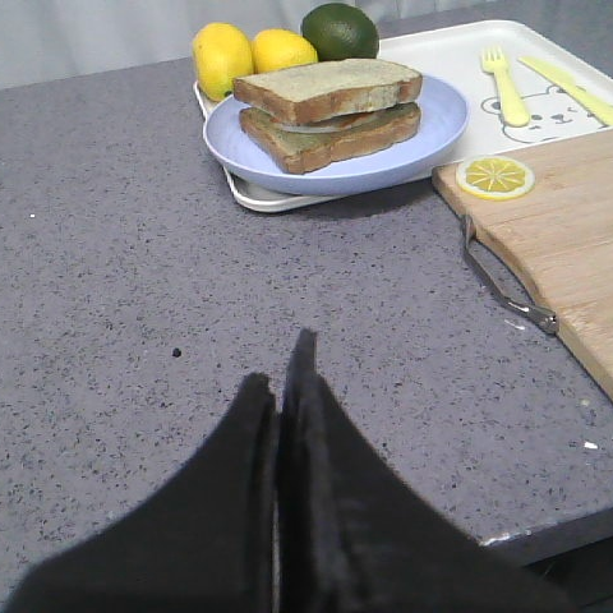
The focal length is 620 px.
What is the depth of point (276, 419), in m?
0.119
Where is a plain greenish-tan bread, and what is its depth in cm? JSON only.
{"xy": [326, 88], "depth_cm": 48.6}
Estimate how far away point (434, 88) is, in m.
0.565
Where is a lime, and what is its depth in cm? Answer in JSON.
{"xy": [340, 28], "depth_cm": 63.1}
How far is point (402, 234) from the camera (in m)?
0.464
